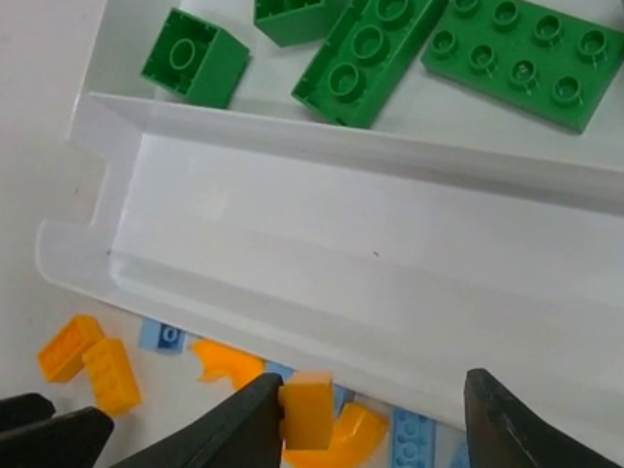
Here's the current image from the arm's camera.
how wide the small orange block @ (x=111, y=379) is in centimetres? Reply in plain English. Answer: About 1.9 cm.
How do the light blue brick @ (x=414, y=431) and the small orange block @ (x=111, y=379) compare, which is closer to the camera? Reply in plain English. Answer: I'd say the light blue brick.
What's the z-distance of the yellow brick @ (x=308, y=393) from the camera in centimetres? Reply in plain English. Answer: It's 13.2 cm away.
